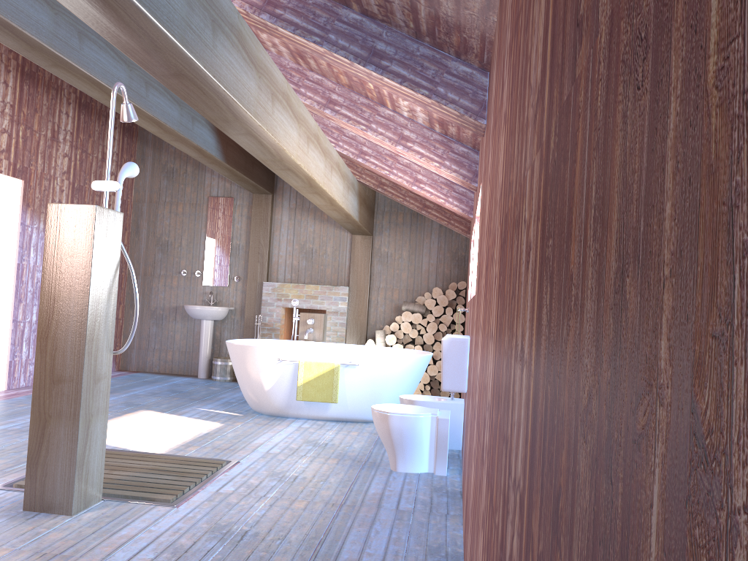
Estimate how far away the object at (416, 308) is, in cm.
799.5
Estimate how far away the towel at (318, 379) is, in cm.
570.3
